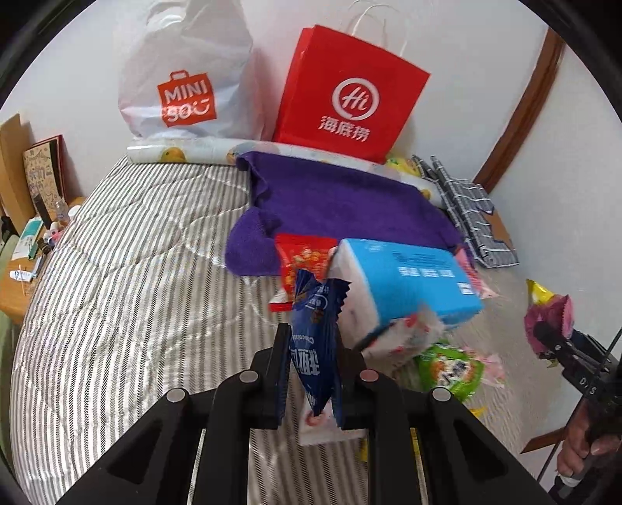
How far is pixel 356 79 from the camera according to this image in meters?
0.304

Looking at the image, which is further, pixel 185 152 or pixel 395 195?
pixel 395 195

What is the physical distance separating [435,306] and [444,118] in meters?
0.579

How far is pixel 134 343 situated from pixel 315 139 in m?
0.420

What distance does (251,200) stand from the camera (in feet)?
0.809

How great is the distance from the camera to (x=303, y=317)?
0.105m

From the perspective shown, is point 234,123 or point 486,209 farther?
point 486,209

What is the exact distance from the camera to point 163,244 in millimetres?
214

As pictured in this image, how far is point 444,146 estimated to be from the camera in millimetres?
536

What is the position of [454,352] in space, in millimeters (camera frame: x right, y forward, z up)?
(127, 169, -71)

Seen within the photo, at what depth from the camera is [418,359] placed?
18.7cm

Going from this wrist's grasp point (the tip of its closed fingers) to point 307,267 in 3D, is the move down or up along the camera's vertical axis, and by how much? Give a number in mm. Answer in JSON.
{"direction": "up", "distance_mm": 37}

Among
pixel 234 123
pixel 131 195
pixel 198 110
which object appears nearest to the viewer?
pixel 131 195

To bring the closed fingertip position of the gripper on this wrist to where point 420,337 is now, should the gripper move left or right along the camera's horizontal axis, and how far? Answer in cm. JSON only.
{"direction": "right", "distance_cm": 7.9}

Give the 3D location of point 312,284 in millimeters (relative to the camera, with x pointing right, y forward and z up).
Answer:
(2, 114, -7)

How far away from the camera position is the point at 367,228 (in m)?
0.323

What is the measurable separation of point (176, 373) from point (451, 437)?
0.169 metres

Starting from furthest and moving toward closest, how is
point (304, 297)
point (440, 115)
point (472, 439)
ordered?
point (440, 115) → point (304, 297) → point (472, 439)

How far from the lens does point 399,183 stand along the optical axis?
0.416m

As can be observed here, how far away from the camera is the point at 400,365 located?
172 mm

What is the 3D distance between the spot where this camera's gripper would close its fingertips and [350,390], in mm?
62

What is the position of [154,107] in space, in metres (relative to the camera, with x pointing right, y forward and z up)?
(-0.240, 0.249, 0.256)

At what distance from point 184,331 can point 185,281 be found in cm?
5.0

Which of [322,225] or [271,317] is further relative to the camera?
[322,225]

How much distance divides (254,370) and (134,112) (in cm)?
42.2

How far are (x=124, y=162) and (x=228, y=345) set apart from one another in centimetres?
36.7

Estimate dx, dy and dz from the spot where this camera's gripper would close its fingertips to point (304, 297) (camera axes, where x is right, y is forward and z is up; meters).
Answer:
(-0.001, -0.019, 0.022)
